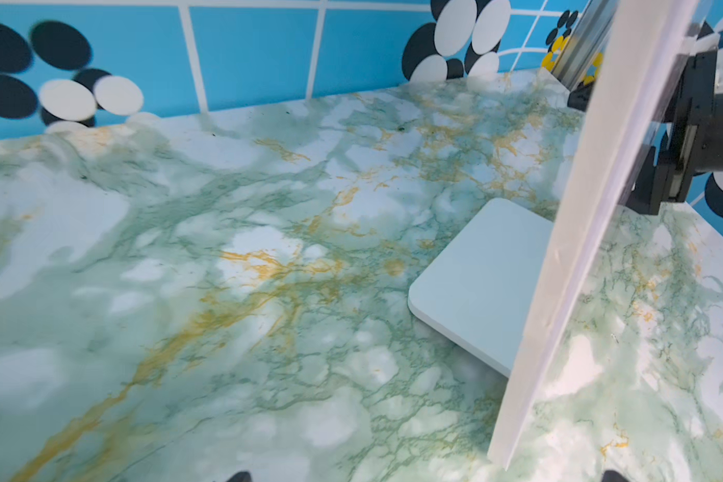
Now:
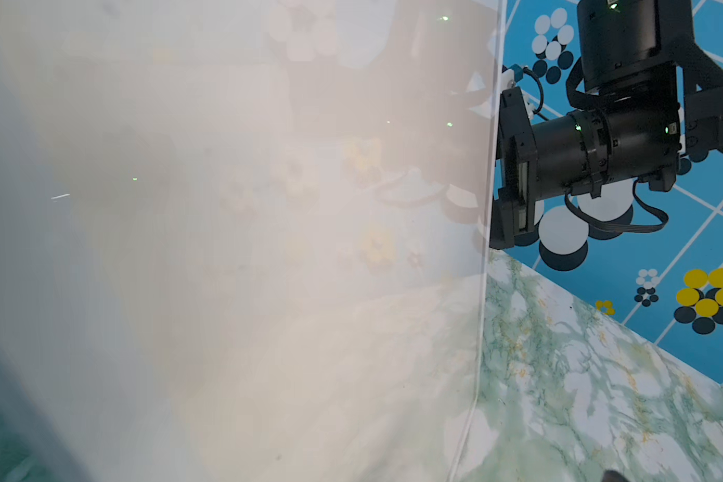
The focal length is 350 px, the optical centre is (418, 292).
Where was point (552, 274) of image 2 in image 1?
[714, 219]
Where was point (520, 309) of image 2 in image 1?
[662, 247]
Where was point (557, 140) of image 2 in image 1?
moved
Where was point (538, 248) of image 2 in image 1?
[704, 184]
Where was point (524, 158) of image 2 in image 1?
moved
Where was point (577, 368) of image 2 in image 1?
[720, 335]
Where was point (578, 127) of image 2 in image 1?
moved
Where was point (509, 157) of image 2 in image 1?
moved
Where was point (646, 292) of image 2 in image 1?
out of view
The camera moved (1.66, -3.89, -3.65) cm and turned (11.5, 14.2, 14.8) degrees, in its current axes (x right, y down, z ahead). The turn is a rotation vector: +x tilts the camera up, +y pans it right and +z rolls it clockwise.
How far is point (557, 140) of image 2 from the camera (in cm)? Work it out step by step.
Same point in image 1: it moved, so can't triangulate
Estimated depth ≈ 26.1 cm
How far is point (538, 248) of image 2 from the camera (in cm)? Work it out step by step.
Same point in image 1: (704, 184)
Lens distortion: small, but non-square pixels can throw off triangulation
Estimated depth ≈ 60.4 cm
